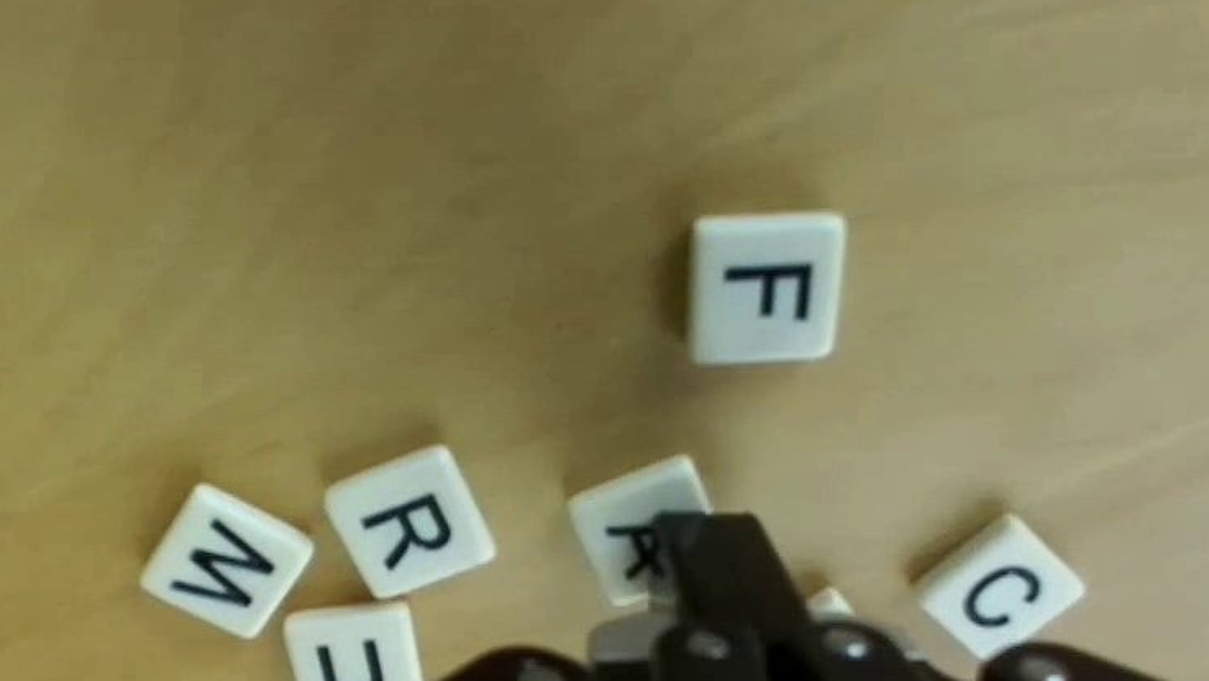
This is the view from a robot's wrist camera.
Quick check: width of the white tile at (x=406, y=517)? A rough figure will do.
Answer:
2 cm.
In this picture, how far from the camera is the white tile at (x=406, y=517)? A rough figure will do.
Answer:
16 cm.
